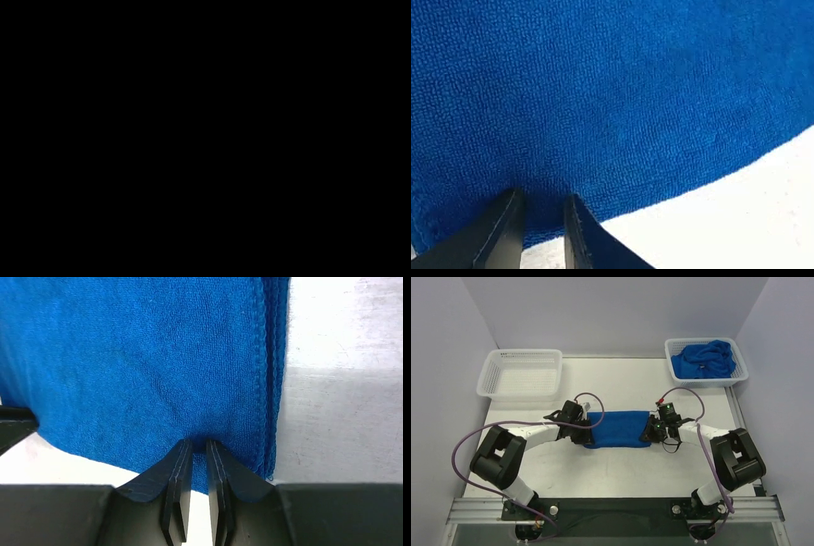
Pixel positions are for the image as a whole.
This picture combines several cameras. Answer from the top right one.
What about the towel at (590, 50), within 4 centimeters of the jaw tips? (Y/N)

N

